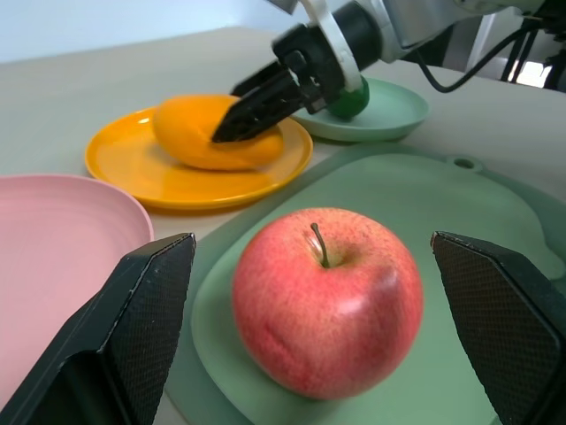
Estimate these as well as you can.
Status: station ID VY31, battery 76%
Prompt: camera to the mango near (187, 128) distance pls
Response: The depth is 27.1 cm.

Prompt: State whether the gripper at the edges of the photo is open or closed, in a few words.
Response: It is open.

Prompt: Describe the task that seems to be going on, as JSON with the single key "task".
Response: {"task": "sorting fruit-like objects onto plates and a board"}

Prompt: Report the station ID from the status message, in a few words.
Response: VY31

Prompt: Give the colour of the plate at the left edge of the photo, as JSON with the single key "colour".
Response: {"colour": "pink"}

